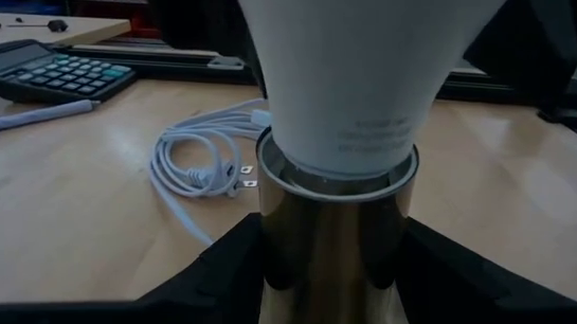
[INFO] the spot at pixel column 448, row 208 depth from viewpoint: 24.2 cm
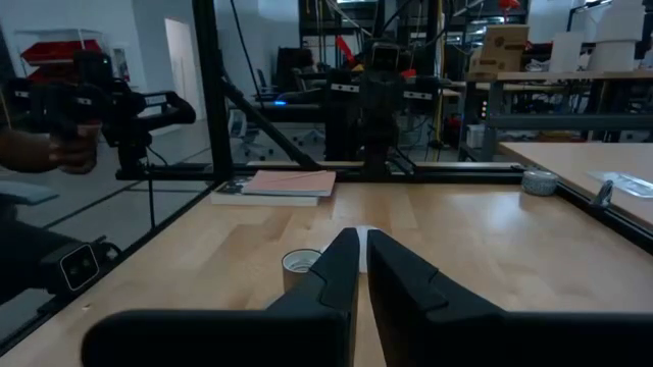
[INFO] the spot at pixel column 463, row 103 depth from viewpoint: 293.7 cm
